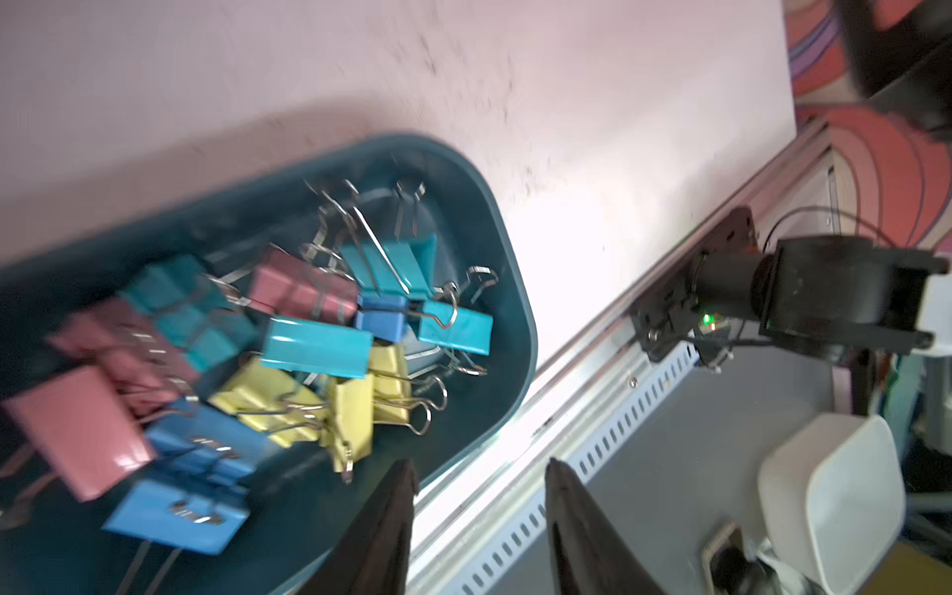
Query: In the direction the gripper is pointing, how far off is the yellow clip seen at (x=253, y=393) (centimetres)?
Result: About 7.1 cm.
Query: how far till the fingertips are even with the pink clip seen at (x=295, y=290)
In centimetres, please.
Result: Close to 10.1 cm.
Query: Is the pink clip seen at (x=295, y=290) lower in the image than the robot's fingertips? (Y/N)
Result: N.
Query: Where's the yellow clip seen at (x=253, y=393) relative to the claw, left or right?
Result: It's left for the yellow clip seen at (x=253, y=393).
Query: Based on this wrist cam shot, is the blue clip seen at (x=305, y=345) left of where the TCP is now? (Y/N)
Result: Y
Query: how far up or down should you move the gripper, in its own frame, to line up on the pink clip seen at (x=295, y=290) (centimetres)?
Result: Moving 0.7 cm up aligns it.
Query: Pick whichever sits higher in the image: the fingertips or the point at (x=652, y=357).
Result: In the image, the point at (x=652, y=357) appears higher than the fingertips.
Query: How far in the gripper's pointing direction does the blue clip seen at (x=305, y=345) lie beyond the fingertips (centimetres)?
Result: 7.9 cm forward.
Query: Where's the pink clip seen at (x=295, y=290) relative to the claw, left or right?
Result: Easy: left.
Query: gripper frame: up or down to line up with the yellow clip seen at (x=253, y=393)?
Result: You'd move down.
